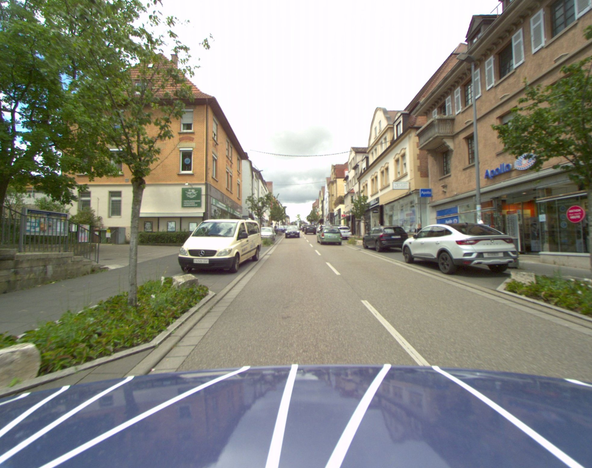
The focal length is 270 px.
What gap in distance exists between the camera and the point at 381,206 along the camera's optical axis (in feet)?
96.0

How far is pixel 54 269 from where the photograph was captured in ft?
24.1

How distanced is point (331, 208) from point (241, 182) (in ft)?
104

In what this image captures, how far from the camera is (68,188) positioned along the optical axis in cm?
1148

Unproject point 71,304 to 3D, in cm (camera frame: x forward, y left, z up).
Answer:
(591, 482, -150)

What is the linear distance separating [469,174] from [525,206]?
370 cm

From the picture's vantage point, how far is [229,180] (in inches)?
1078

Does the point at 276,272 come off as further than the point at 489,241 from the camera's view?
Yes

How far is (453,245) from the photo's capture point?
26.4ft

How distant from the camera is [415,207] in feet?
73.2

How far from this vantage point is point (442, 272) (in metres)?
8.55

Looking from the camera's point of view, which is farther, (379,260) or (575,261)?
(379,260)

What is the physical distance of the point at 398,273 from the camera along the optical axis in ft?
32.1

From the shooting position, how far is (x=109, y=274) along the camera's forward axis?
30.8 feet

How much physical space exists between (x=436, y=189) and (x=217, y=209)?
19500mm

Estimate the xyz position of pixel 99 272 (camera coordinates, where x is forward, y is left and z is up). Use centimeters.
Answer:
(900, 646, -127)

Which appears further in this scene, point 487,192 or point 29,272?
point 487,192

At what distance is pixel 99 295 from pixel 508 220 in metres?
15.6

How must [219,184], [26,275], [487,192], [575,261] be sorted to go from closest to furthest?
[26,275] → [575,261] → [487,192] → [219,184]

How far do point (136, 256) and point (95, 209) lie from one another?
30.8 feet

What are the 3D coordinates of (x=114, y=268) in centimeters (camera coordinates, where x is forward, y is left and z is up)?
(1018, 675, -129)

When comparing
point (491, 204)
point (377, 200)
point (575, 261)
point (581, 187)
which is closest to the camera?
point (581, 187)

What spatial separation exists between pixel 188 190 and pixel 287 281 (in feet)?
49.7
